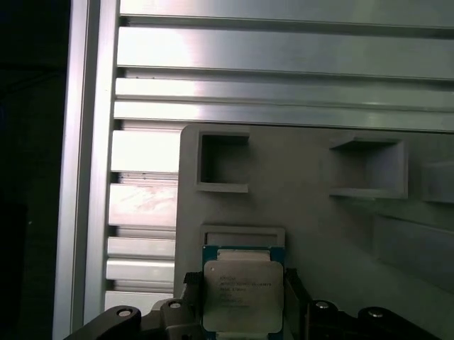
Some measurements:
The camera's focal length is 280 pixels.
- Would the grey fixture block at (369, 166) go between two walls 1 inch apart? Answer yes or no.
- no
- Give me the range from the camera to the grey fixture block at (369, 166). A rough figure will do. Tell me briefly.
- In camera coordinates, the grey fixture block at (369, 166) has a depth of 20 centimeters.
